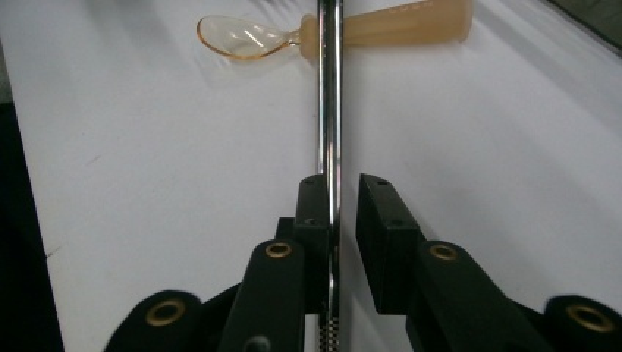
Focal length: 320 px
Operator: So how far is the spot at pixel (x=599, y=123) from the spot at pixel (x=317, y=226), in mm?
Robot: I get 131 millimeters.
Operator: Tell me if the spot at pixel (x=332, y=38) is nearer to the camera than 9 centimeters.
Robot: nope
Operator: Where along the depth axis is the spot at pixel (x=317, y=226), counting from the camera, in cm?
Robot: The depth is 7.6 centimeters.
